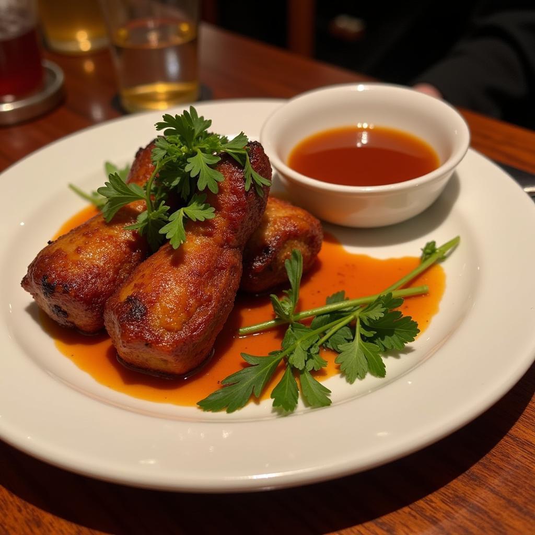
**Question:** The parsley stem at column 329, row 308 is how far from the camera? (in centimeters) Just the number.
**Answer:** 34.3

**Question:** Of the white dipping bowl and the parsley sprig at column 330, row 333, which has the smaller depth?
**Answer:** parsley sprig

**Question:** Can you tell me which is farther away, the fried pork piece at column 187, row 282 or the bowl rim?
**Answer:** bowl rim

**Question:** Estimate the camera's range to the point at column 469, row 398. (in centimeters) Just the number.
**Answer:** 29.0

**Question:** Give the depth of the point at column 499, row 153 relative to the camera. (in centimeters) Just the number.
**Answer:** 46.3

